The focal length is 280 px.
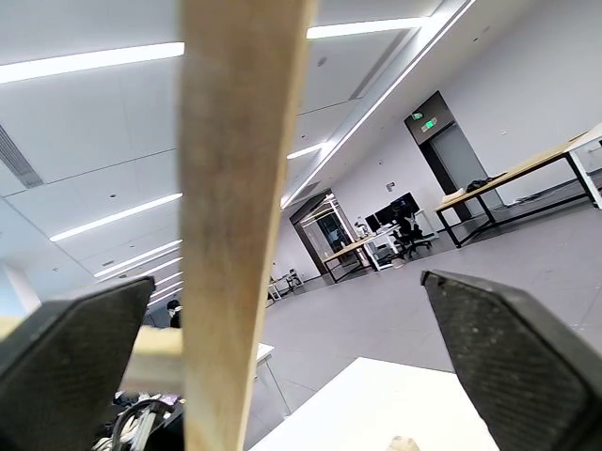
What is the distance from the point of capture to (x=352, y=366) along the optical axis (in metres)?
0.827

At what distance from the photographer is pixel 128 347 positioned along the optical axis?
7.9 cm

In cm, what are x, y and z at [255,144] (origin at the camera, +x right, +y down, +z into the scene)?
(-1.2, -2.9, 8.1)

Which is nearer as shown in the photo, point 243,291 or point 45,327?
point 45,327

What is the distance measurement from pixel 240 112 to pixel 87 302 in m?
0.061

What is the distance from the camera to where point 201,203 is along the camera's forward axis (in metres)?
0.082

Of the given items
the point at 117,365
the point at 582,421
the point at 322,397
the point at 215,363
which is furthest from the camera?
the point at 322,397

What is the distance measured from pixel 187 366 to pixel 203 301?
0.128ft

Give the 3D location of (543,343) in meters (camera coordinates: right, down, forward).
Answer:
(0.045, 0.018, 0.052)

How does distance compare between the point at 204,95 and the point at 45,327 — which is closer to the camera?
the point at 45,327

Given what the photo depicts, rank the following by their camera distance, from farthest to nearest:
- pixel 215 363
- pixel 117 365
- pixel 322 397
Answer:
pixel 322 397, pixel 215 363, pixel 117 365

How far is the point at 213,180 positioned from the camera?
0.078 metres

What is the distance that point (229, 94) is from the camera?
0.080 metres

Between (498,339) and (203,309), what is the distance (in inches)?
3.25

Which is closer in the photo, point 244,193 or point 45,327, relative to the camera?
point 45,327

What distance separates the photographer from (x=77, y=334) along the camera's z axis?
2.45 inches

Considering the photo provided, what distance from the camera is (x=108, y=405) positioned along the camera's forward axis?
0.073 m

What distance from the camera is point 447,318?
0.267 feet

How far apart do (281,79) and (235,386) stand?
10.8cm

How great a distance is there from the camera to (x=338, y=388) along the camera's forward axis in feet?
2.480

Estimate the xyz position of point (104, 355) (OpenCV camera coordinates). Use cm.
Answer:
(-4.7, 2.7, 7.0)

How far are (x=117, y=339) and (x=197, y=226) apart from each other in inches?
1.43
